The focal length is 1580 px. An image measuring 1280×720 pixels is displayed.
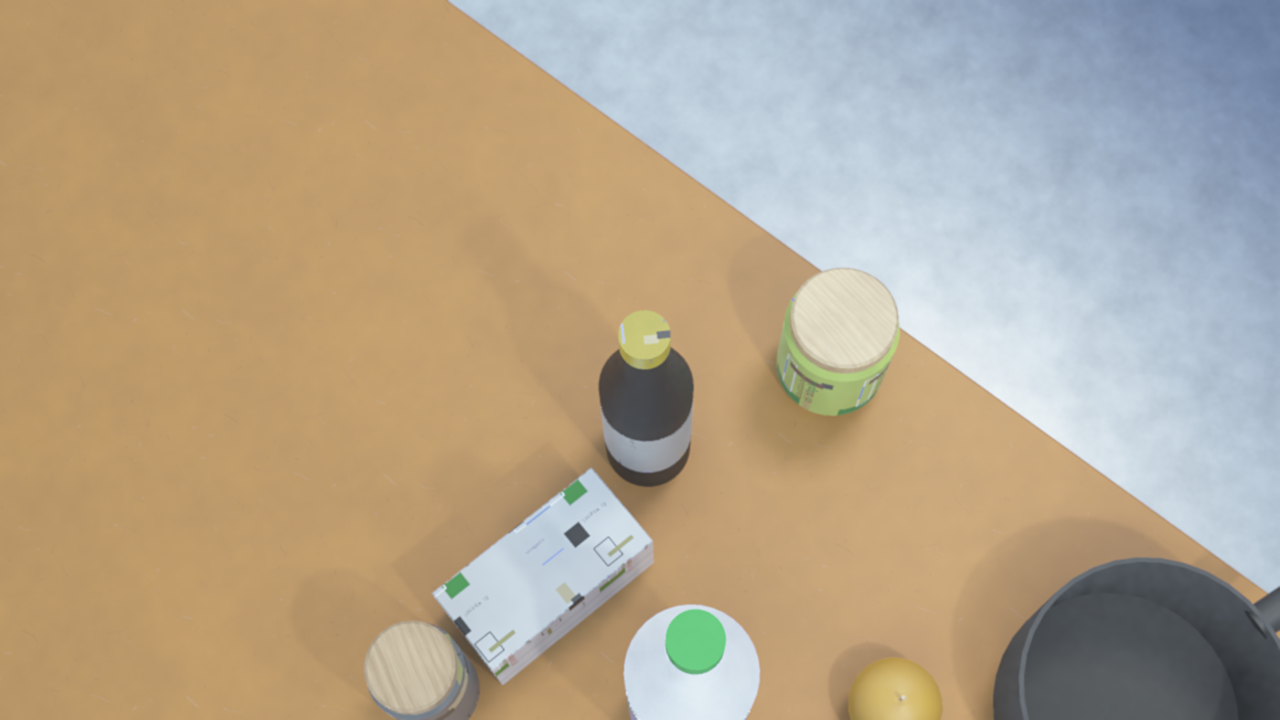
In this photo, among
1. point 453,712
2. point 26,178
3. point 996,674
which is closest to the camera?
point 453,712

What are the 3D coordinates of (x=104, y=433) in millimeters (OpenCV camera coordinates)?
(-383, 53, 1133)

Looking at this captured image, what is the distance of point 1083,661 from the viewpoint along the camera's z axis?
1067 millimetres

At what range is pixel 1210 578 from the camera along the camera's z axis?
0.993m

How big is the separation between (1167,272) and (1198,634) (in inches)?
43.86

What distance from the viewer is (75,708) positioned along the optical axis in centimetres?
107.0

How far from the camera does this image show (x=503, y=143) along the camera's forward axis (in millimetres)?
1204

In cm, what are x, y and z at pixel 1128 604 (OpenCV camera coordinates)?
(33.3, 16.7, 107.9)

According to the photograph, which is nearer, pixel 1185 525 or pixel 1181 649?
pixel 1181 649

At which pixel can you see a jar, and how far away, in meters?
(837, 341), 1.039 meters

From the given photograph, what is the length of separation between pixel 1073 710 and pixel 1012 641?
0.202 ft

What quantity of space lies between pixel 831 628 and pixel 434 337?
0.351 meters

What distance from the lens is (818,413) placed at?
3.686 feet

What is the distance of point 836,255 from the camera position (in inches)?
83.09

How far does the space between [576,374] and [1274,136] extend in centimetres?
140.0

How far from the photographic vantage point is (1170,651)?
1068 millimetres

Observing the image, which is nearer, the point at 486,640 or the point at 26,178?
the point at 486,640

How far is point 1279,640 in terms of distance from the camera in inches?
38.57
